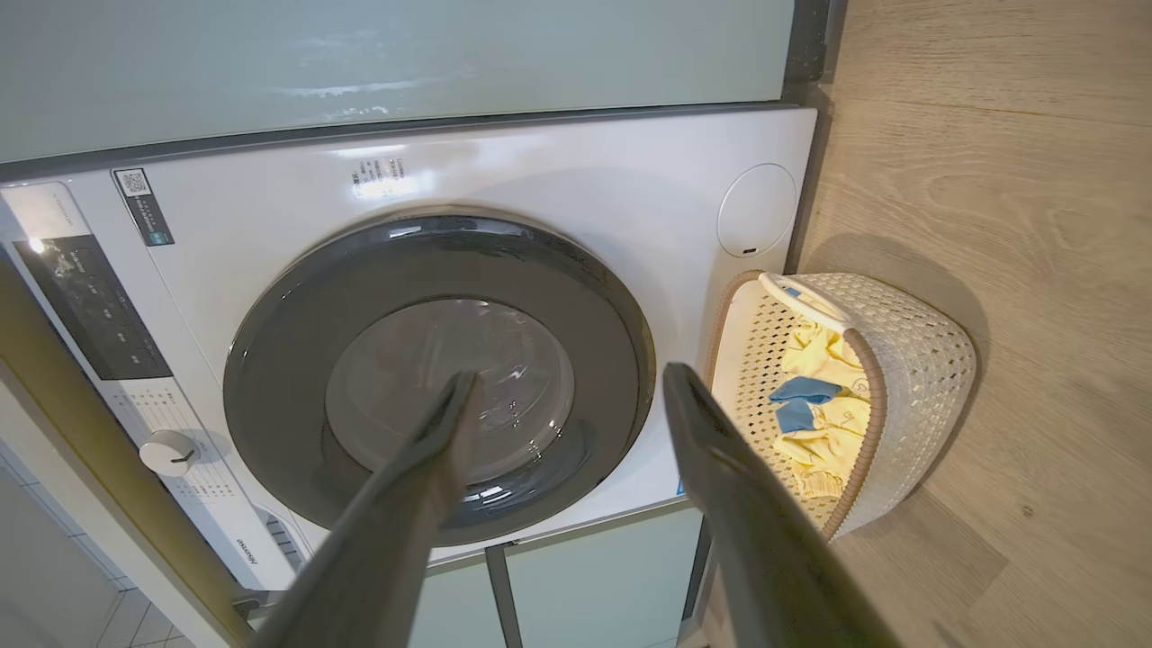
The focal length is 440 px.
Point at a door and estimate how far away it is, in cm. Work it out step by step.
Position in the image: (432, 369)
Edge pixels: (234, 342), (649, 405)
Span in pixels = √((649 − 234)² + (405 − 342)²) = 420 px
Physical span ≈ 46.0 cm
Depth = focal length × physical span / span in pixels = 440 × 46.0 / 420 = 48.2 cm
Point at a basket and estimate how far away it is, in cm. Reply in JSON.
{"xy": [908, 377], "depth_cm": 36.0}
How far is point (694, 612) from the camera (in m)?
0.987
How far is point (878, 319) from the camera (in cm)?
38.6
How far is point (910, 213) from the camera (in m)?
0.438
